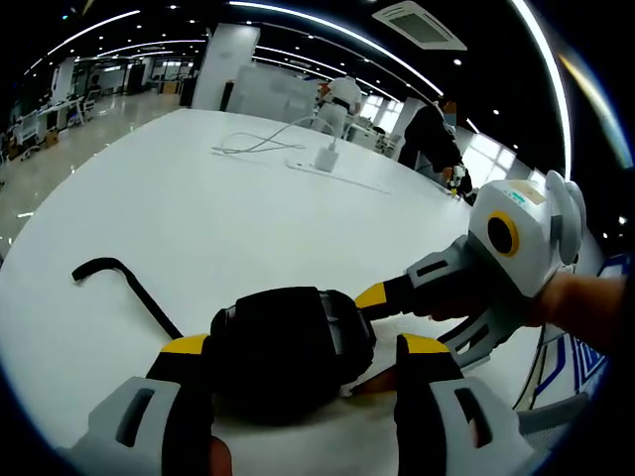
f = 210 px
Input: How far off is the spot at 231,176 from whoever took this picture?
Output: That's 0.32 m.
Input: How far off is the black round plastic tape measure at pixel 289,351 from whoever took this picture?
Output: That's 0.07 m.
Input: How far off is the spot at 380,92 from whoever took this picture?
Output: That's 4.96 m.
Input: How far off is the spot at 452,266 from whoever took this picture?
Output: That's 0.13 m.
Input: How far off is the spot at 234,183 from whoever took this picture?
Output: That's 0.31 m.
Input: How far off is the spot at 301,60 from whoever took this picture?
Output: That's 4.35 m.
